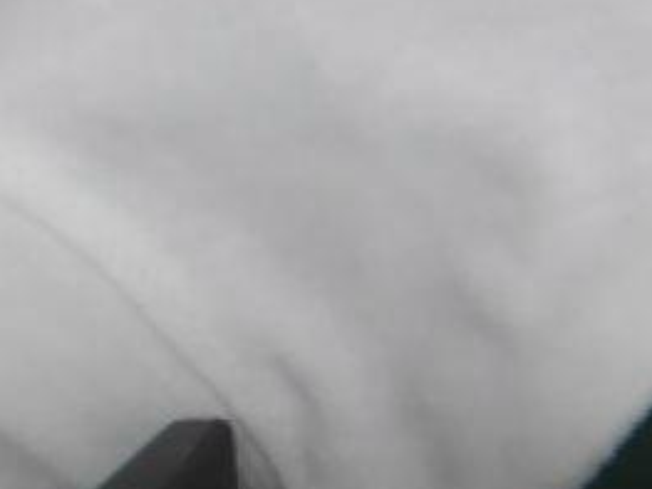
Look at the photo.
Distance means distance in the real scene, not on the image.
Q: Distance, the spot at <137, 274> to the spot at <92, 194>?
A: 0.4 inches
Q: Is the T-shirt at pixel <427, 26> less than 8 inches out from the lens?
A: Yes
Q: In three-dimensional space, how far apart are the T-shirt at pixel <427, 26> and the spot at <276, 472>?
A: 1.9 inches
Q: I want to know how far the spot at <8, 453> is from the spot at <33, 430>.
A: 0.3 inches
Q: Is the gap between the camera and the spot at <33, 430> smaller than 7 inches?
A: Yes
